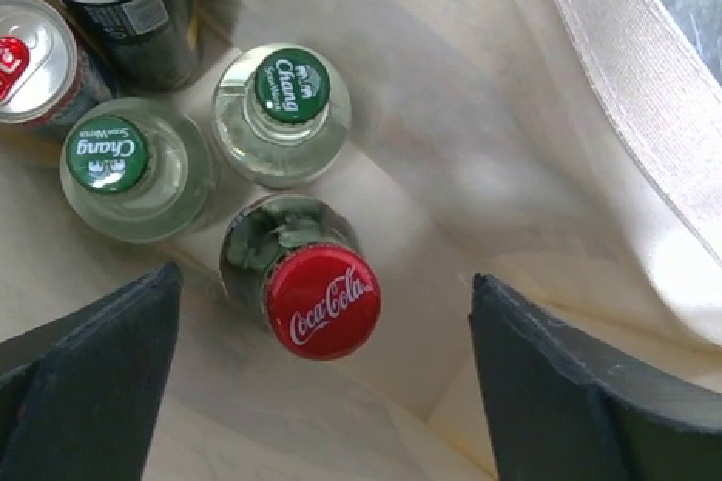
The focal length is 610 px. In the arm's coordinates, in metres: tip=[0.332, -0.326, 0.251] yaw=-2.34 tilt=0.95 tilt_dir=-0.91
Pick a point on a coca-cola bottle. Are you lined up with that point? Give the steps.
Coca-cola bottle: at (293, 269)
Where the gripper would land if lowered straight down: (324, 283)
Gap right in the picture ≈ -0.008 m
Gap up in the picture ≈ 0.004 m
Picture right, in the arm's axes = (cos(yaw), sin(yaw)) = (cos(-2.34), sin(-2.34)) = (-0.696, -0.718)
Picture up, in the arm's axes = (-sin(yaw), cos(yaw)) = (0.718, -0.696)
Move = gap right × picture right + gap up × picture up = -0.008 × (-0.696, -0.718) + 0.004 × (0.718, -0.696) = (0.008, 0.003) m
New position = tip + move = (0.332, -0.326) + (0.008, 0.003) = (0.340, -0.323) m
Distance to move = √(0.008² + 0.003²) = 0.009 m
Lined up (within 0.02 m)? 0.009 < 0.02, so yes
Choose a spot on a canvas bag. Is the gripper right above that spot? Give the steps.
Canvas bag: at (551, 145)
Where the gripper would land if lowered straight down: (324, 283)
Gap right in the picture ≈ 0.100 m
Gap up in the picture ≈ 0.049 m
Picture right, in the arm's axes = (cos(yaw), sin(yaw)) = (cos(-2.34), sin(-2.34)) = (-0.696, -0.718)
Picture up, in the arm's axes = (-sin(yaw), cos(yaw)) = (0.718, -0.696)
Move = gap right × picture right + gap up × picture up = 0.100 × (-0.696, -0.718) + 0.049 × (0.718, -0.696) = (-0.034, -0.106) m
New position = tip + move = (0.332, -0.326) + (-0.034, -0.106) = (0.298, -0.432) m
Distance to move = √((-0.034)² + (-0.106)²) = 0.111 m
Lined up (within 0.02 m)? 0.111 ≥ 0.02, so no
